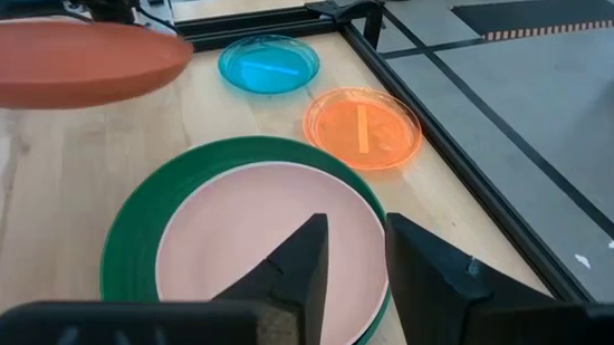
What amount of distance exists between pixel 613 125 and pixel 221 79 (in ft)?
6.873

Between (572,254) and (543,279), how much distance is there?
122.7 centimetres

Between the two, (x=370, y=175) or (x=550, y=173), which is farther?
(x=550, y=173)

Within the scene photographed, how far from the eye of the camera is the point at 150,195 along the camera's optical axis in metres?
0.354

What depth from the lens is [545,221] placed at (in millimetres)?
1391

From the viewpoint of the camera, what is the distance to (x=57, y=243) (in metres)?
0.362

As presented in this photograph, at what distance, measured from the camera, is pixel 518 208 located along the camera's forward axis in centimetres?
143.0

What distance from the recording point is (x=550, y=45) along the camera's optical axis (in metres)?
2.249

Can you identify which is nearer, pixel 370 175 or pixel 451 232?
pixel 451 232

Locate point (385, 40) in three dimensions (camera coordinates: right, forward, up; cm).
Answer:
(48.6, 219.8, 81.3)

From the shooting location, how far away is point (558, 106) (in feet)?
6.091

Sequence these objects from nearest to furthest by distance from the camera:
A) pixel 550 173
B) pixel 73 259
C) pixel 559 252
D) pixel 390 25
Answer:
pixel 73 259, pixel 559 252, pixel 550 173, pixel 390 25

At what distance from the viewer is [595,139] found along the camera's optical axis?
1.708 m

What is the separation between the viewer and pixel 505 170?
155.4 centimetres

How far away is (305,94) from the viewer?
530 millimetres

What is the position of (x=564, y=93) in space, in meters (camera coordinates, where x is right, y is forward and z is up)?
(1.430, 1.937, 0.441)

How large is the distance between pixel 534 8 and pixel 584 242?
2.007 metres

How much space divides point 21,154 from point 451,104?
1.791m

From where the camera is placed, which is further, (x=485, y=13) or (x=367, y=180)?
(x=485, y=13)

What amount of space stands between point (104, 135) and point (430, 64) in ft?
6.411

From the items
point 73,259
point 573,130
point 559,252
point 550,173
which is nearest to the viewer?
point 73,259

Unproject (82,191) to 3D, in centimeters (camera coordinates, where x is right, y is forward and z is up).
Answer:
(-24.6, 40.3, -2.1)

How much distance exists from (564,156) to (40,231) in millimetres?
1929
